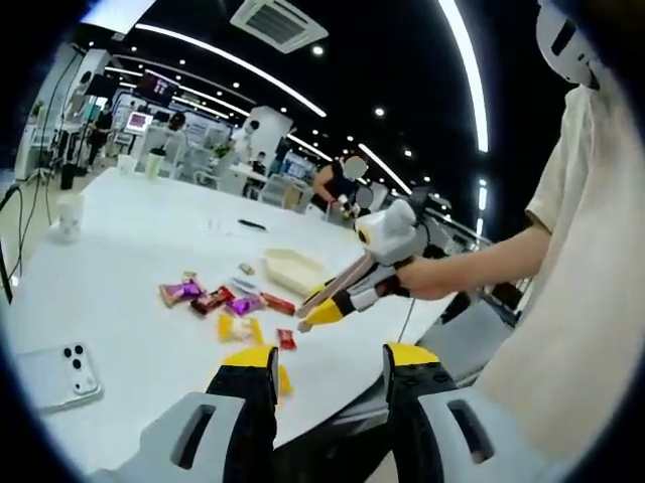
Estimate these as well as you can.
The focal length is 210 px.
1. Determine whether the snacks @ (234, 303) is positioned farther from the camera than point (339, 211). Return JSON.
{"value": false}
2. How far away from the viewer does point (195, 321) sit? I need it in m. A rough figure will do. Return JSON.
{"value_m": 0.3}
3. Of the two, point (337, 204) and point (307, 172), which is closest to the camera? Return JSON.
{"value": "point (337, 204)"}
4. Can you tell me which is farther away, point (172, 113) or point (172, 167)? Return JSON.
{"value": "point (172, 113)"}
5. What's the range from the camera to point (463, 112)? I need it in m. A rough figure will do. Return JSON.
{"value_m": 2.1}
